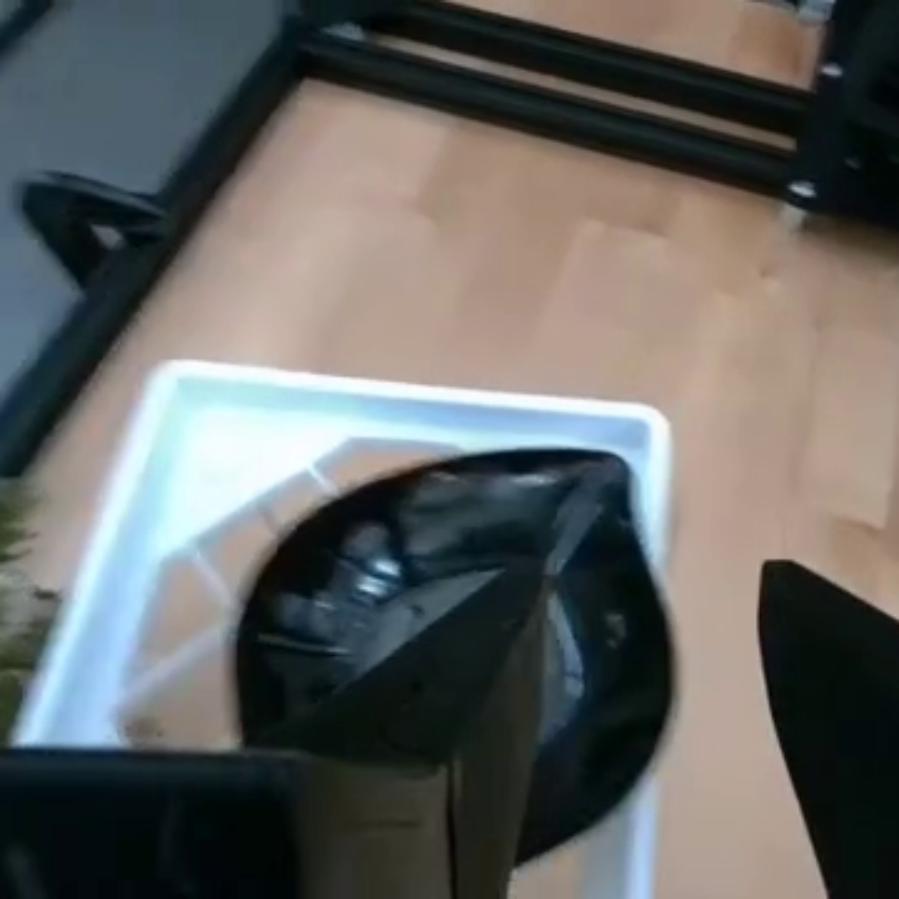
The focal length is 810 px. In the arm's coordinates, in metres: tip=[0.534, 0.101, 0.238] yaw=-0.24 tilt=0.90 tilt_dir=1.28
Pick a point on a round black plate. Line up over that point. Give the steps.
Round black plate: pixel (608, 687)
Going straight down, the gripper lands at: (594, 713)
Error right in the picture ≈ 0.003 m
Error up in the picture ≈ 0.005 m
Picture right, in the arm's axes = (cos(yaw), sin(yaw)) = (cos(-0.24), sin(-0.24)) = (0.971, -0.238)
Picture up, in the arm's axes = (-sin(yaw), cos(yaw)) = (0.238, 0.971)
Move = error right × picture right + error up × picture up = 0.003 × (0.971, -0.238) + 0.005 × (0.238, 0.971) = (0.004, 0.004) m
Target = tip + move = (0.534, 0.101) + (0.004, 0.004) = (0.538, 0.105) m
Length of the move = √(0.004² + 0.004²) = 0.006 m
Lined up before the move (within 0.02 m)? 0.006 < 0.02, so yes
